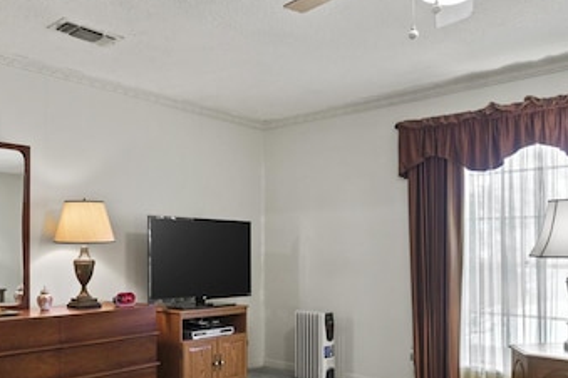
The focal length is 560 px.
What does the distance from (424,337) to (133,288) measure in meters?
2.41

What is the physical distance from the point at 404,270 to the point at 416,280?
0.20m

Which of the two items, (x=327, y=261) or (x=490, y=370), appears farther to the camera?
(x=327, y=261)

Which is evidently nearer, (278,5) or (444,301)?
(278,5)

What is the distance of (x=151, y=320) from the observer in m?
3.88

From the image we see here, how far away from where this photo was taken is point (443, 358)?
4.54 meters

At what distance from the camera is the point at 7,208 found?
362 centimetres

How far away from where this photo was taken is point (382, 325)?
4.99 m

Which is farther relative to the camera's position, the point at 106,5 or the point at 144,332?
the point at 144,332

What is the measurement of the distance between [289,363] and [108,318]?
2.48 m

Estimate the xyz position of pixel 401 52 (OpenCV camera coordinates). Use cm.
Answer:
(76, -90, 402)

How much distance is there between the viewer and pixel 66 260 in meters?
3.98

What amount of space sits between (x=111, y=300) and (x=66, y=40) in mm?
1986

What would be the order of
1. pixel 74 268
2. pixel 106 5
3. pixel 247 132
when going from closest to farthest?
pixel 106 5 → pixel 74 268 → pixel 247 132

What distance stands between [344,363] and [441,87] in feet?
8.30

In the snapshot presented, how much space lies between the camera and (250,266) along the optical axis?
5.14 metres

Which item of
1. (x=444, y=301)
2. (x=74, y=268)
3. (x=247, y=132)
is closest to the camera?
(x=74, y=268)

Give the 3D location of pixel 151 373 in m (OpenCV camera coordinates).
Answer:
(-0.94, 1.32, 3.82)

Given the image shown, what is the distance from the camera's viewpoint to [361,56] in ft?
13.3

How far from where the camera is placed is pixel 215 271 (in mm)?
4732

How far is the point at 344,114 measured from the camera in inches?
213

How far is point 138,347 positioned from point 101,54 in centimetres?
204

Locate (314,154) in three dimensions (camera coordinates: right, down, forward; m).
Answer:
(0.27, -0.32, 5.58)
